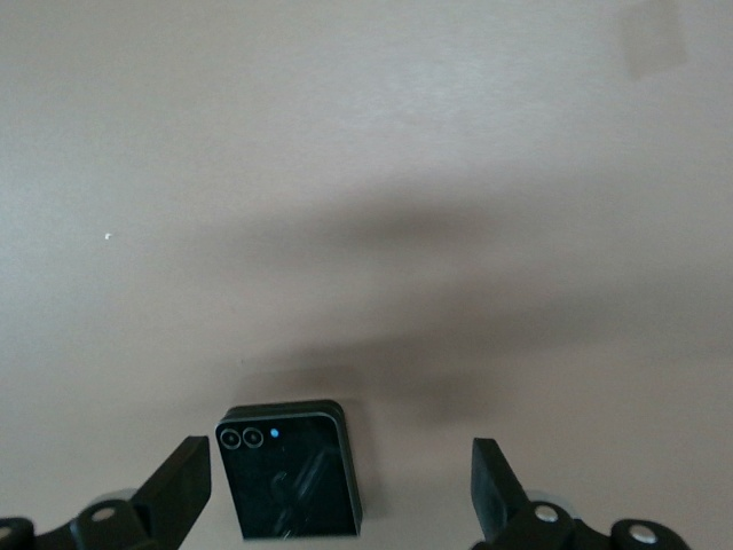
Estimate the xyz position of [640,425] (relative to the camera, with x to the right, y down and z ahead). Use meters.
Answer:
(0.143, 0.077, 0.233)

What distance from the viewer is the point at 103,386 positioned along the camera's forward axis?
0.863 ft

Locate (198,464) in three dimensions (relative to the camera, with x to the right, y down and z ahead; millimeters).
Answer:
(-55, 59, 142)

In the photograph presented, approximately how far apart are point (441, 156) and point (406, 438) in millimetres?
154

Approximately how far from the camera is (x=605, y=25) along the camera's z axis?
18.9 centimetres

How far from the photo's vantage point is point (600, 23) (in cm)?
18.9

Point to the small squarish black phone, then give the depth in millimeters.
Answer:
(286,470), 250 millimeters

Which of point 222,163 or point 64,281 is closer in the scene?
point 222,163

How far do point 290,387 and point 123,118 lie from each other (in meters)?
0.165

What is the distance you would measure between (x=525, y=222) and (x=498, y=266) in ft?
0.080

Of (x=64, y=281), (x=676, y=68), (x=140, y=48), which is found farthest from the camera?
(x=64, y=281)

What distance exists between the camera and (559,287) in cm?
22.0

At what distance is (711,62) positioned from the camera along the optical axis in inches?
7.40

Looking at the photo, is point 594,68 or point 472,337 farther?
point 472,337

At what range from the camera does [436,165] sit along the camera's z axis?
211mm

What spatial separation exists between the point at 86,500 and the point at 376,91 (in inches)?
12.12

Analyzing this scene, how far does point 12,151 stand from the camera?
0.230 metres

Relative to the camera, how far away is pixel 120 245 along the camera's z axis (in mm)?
239
